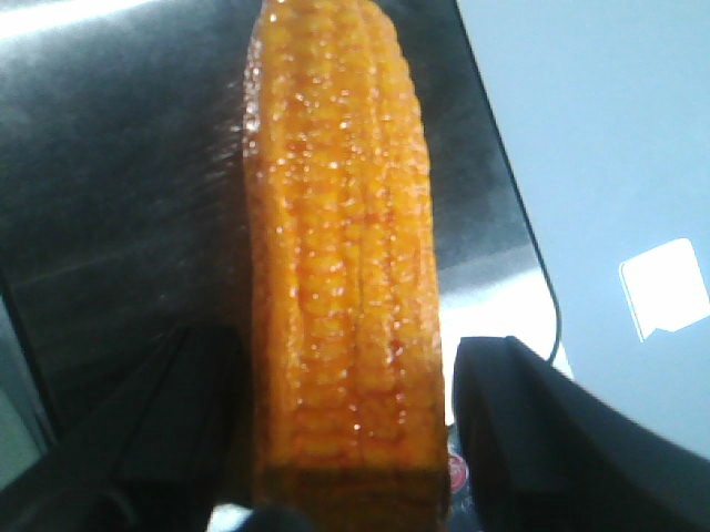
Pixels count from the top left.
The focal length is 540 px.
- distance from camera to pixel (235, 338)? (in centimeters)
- 10.8 centimeters
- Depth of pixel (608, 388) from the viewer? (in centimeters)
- 21.5 centimeters
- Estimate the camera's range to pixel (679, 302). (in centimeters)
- 23.1 centimeters
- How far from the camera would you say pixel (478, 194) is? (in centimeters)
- 16.0 centimeters
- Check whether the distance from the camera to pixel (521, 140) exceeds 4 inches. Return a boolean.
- true
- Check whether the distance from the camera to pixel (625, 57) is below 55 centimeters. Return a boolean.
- true
